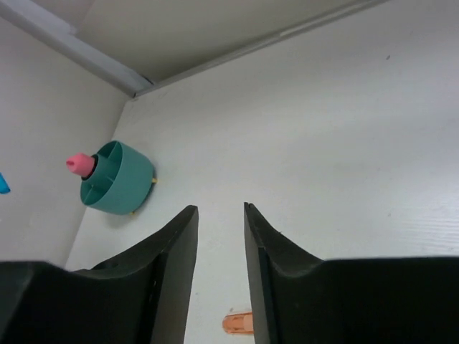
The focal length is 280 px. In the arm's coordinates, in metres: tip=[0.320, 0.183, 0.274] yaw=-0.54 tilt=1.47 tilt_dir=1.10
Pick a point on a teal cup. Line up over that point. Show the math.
Teal cup: pixel (117, 179)
Where the gripper would land: (354, 286)
Offset right in the picture ≈ -0.350 m
Offset up in the picture ≈ 0.216 m
Picture right, in the arm's axes = (cos(yaw), sin(yaw)) = (cos(-0.54), sin(-0.54)) = (0.858, -0.514)
Picture up, in the arm's axes = (-sin(yaw), cos(yaw)) = (0.514, 0.858)
Move = offset right × picture right + offset up × picture up = -0.350 × (0.858, -0.514) + 0.216 × (0.514, 0.858) = (-0.189, 0.365) m
Goal = tip + move = (0.320, 0.183) + (-0.189, 0.365) = (0.131, 0.548) m
Length of the move = √((-0.189)² + 0.365²) = 0.411 m
Lined up before moving (within 0.02 m)? 0.411 ≥ 0.02, so no
